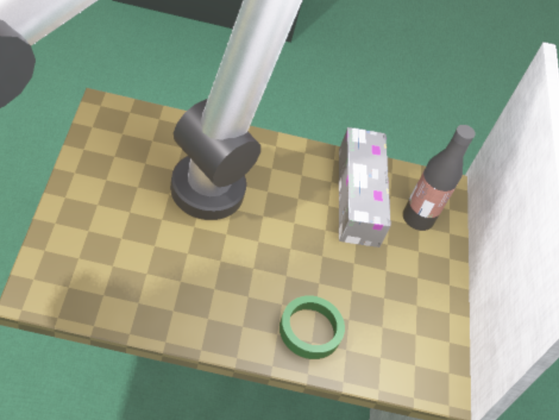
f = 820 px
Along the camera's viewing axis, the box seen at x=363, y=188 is 1.4 m out.
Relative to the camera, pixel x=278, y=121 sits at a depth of 2.4 m.
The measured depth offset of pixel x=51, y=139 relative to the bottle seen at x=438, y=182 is 0.8 m.
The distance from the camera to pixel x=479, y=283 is 1.4 m.
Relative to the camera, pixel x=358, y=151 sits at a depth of 1.5 m.
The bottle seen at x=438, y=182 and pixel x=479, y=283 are 0.2 m apart.
